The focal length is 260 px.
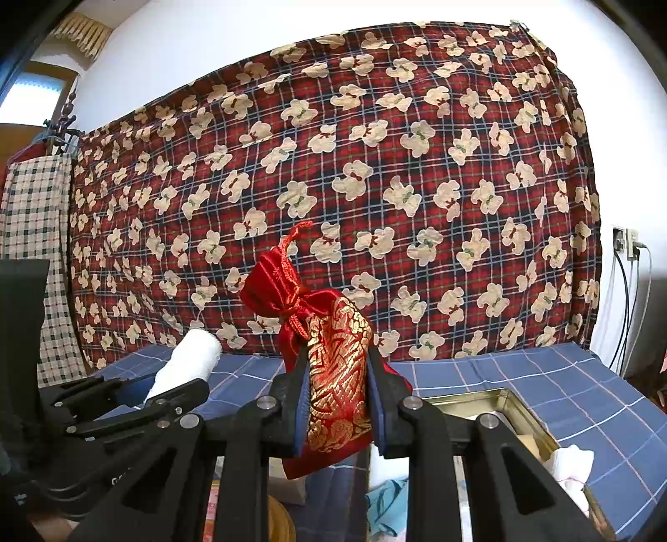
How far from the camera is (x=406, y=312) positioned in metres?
0.495

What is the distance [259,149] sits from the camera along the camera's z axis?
18.30 inches

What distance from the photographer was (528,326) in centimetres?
45.4

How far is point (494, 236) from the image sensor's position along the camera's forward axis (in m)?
0.439

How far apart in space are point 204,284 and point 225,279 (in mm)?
61

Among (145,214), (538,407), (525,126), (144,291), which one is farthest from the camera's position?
(144,291)

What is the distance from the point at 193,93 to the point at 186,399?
70.8cm

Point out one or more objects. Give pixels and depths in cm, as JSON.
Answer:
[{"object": "red patterned cloth", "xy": [374, 187], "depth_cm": 43.9}, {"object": "blue table cover", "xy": [541, 384], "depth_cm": 32.6}]

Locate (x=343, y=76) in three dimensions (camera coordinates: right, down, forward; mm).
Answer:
(14, -449, 411)

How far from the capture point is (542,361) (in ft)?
1.303

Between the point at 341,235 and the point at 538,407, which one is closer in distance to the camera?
the point at 538,407

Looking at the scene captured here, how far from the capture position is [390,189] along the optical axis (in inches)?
17.41

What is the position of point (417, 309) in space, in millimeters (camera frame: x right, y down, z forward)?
(162, 45, 492)

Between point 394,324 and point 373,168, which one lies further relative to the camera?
point 394,324

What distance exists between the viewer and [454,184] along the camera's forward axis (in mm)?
426

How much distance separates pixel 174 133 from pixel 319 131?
382 millimetres

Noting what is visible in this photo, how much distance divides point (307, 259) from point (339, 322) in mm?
378

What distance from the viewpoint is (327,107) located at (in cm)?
43.7
